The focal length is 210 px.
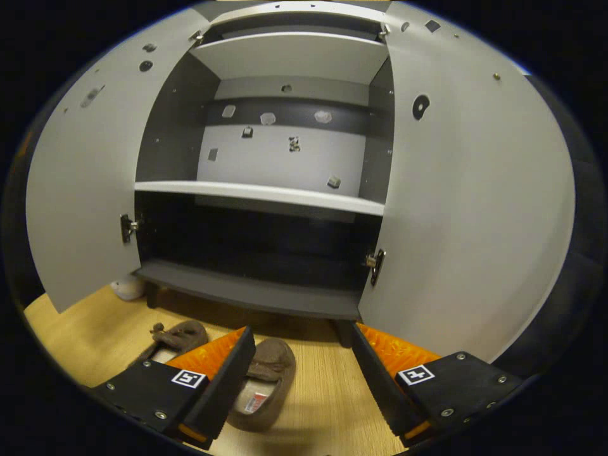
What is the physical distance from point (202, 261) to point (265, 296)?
20.1cm

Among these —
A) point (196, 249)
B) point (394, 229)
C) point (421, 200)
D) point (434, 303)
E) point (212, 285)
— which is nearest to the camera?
point (434, 303)

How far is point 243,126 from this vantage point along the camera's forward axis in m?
0.534

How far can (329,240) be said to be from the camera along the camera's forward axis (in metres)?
0.593

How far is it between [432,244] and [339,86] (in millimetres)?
622

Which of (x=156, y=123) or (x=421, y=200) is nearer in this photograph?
(x=421, y=200)

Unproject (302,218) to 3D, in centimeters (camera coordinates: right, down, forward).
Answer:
(-0.4, -3.2, 57.5)

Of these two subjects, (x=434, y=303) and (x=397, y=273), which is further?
(x=397, y=273)

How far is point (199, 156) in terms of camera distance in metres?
0.555

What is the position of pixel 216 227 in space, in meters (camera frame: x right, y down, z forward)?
(-0.266, -0.004, 0.581)

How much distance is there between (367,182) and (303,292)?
14.23 inches

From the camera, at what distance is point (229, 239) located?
592mm

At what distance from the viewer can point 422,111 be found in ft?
0.586

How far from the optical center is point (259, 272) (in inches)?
16.83

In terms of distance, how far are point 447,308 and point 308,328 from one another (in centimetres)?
37.8

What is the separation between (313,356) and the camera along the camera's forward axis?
33.8 centimetres

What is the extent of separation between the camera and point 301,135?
21.48 inches
